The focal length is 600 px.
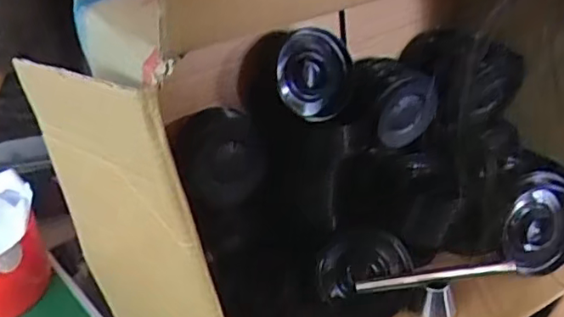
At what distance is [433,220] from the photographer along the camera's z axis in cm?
83.3

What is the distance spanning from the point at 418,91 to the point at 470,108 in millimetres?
100

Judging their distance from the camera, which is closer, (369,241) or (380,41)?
(369,241)

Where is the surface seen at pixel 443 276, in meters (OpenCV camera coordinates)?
(0.207, 0.152, 0.767)

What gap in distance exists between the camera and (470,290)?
30.90 inches

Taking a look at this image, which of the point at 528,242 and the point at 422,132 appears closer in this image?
the point at 528,242

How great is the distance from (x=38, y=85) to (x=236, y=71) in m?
0.390

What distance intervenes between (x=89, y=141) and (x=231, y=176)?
346 millimetres

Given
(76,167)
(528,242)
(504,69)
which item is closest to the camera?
(76,167)

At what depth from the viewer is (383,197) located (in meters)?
0.891

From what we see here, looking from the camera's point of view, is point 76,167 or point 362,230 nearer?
point 76,167

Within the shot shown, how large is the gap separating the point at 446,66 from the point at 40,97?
0.587 m

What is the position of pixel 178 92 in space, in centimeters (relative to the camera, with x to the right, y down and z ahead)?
(-15.1, -9.6, 87.8)

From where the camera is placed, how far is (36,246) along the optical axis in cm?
85.1

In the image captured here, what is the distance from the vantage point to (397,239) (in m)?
0.842

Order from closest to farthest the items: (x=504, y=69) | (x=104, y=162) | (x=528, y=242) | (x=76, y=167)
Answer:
(x=104, y=162) → (x=76, y=167) → (x=528, y=242) → (x=504, y=69)

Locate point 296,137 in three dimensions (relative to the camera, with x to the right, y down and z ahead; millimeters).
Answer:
(20, -30, 851)

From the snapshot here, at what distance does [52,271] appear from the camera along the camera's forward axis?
86.9 centimetres

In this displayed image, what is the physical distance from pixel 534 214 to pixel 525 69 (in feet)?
0.770

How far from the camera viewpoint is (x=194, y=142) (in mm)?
820

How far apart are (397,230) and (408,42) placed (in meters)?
0.343

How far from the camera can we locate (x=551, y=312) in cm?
78.4

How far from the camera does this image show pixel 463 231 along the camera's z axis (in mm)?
839
